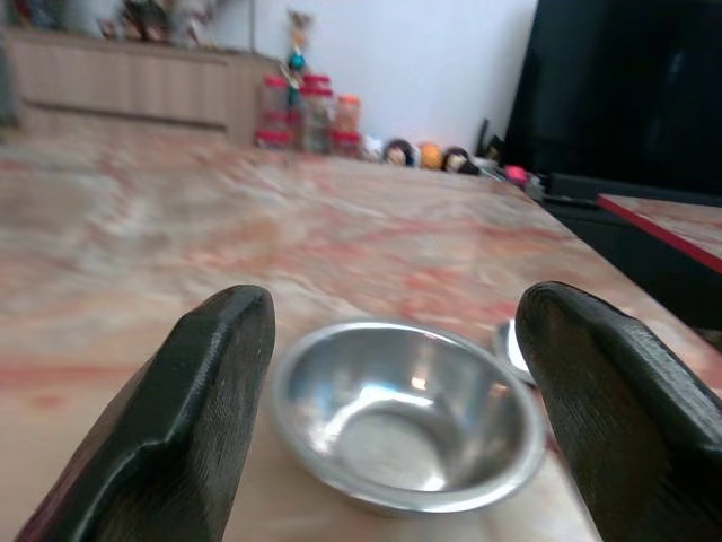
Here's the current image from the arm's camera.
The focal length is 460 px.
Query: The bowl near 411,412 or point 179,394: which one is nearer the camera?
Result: point 179,394
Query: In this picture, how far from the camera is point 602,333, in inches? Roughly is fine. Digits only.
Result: 3
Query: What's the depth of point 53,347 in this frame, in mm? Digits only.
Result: 266
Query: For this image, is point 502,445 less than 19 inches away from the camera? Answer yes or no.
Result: yes
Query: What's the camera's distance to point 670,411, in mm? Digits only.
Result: 59
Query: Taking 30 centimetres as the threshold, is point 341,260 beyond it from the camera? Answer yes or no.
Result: yes
